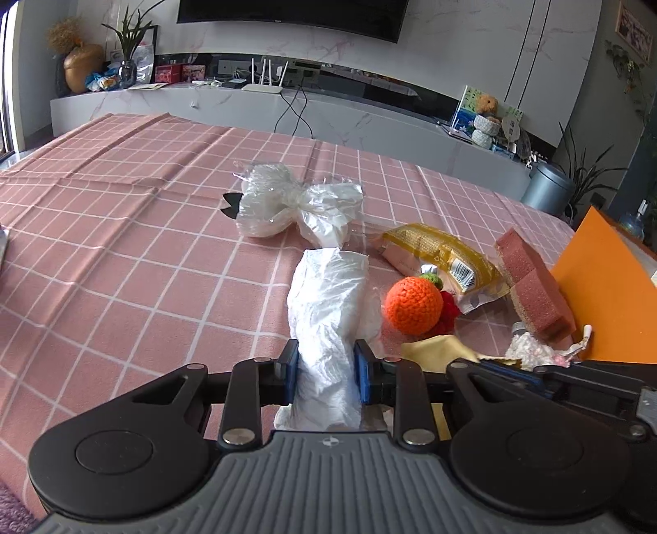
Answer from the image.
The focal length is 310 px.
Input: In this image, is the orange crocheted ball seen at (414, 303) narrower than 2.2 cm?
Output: no
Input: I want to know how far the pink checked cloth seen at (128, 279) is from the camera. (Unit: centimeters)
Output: 20.7 cm
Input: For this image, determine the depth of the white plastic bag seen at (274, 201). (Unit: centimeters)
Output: 24.7 cm
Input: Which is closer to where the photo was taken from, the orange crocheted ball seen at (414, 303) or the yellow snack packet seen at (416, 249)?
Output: the orange crocheted ball
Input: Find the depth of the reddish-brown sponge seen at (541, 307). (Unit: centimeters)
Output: 21.6 cm
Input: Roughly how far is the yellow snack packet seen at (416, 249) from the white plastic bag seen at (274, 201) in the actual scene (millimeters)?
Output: 129 mm
